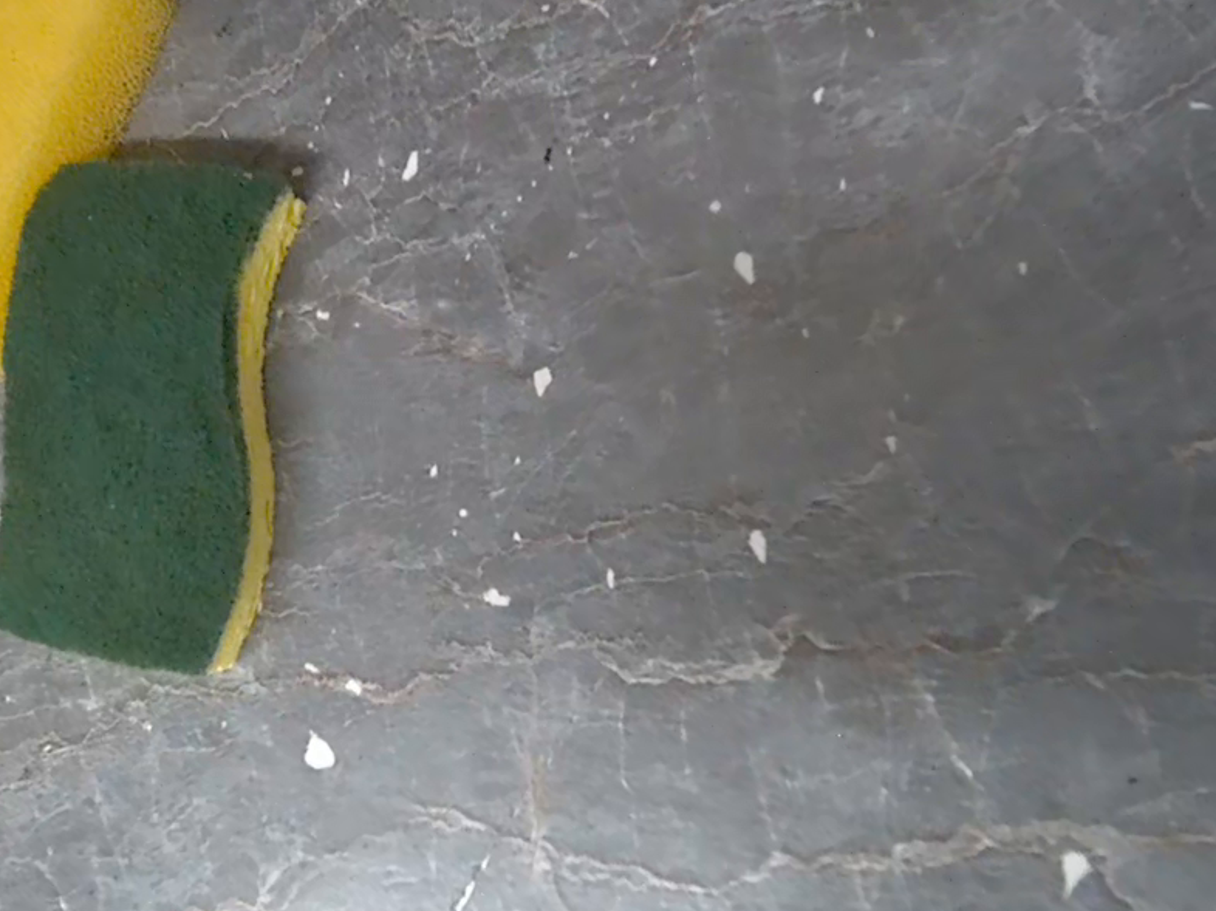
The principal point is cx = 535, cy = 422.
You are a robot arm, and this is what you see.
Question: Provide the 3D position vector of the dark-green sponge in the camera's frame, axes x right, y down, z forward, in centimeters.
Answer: -8.2, -0.6, 24.4

